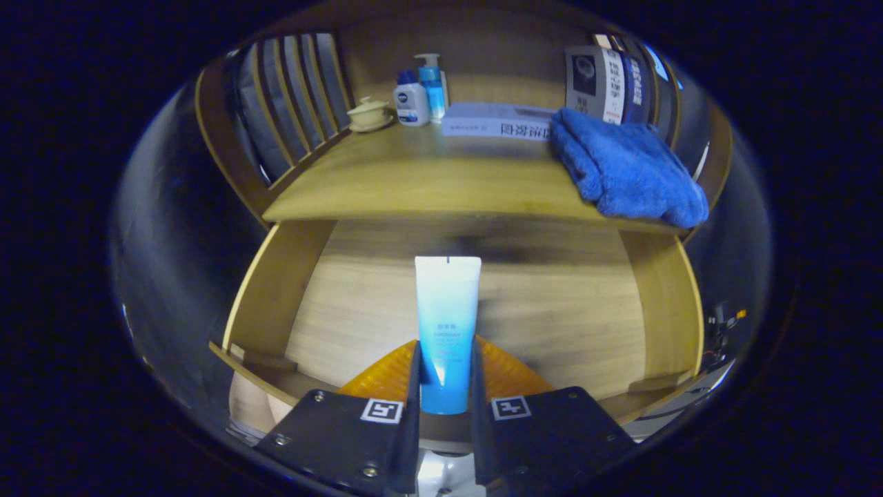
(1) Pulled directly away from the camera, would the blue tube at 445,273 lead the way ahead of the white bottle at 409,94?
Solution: no
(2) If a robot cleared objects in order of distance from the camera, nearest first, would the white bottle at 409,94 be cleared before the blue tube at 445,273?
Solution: no
